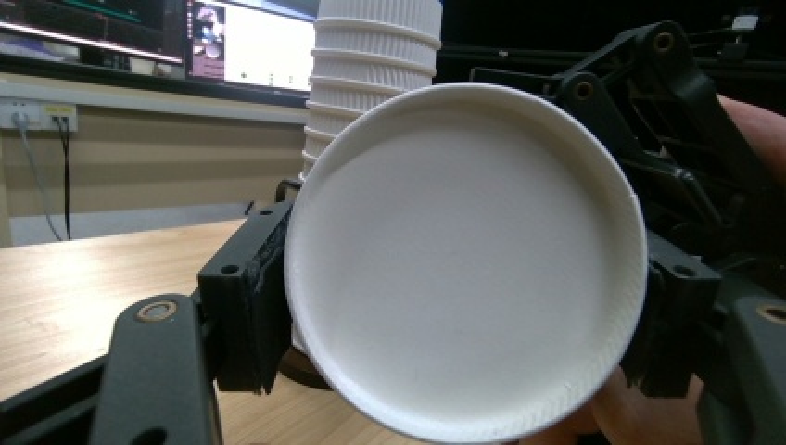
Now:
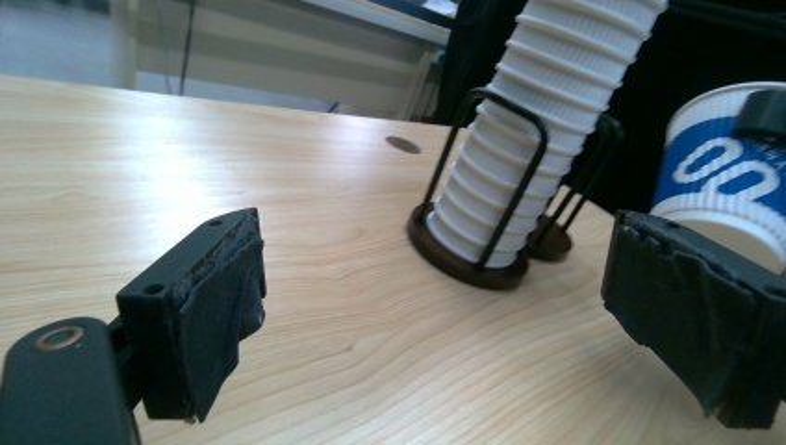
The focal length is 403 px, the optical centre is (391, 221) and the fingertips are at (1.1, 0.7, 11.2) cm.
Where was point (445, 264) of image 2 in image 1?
[303, 375]
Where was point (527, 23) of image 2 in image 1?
[318, 81]
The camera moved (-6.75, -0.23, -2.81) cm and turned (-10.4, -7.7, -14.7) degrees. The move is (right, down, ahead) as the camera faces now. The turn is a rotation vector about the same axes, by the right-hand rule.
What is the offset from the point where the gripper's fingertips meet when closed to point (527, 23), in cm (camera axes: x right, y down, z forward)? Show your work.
Same point in image 1: (318, 81)
Lens distortion: small
With the camera's turn undone = (318, 81) rotated by (10.4, 7.7, 14.7) degrees = (419, -13)
Parallax in x = 419 - 527 = -108 px
Pixels from centre = 419 - 391 = 28 px
Depth = (focal length * move right - pixels from centre * move ahead) / parallax = (403 * (-6.75) - 28 * (-2.81)) / (-108) = (-2720.25 - (-78.68)) / (-108) = -2641.57 / (-108) = 24.5 cm
Right of the camera = (x - centre x) * depth / focal length = (527 - 391) * 24.5 / 403 = 8.3 cm
Down from the camera = (y - centre y) * depth / focal length = (23 - 221) * 24.5 / 403 = -12.0 cm
From the fingertips = (right, down, depth) - fingertips = (8.3, -12.0, 24.5) - (1.1, 0.7, 11.2) = (7.2, -12.7, 13.3) cm
Would closing now pinch that exact spot? no
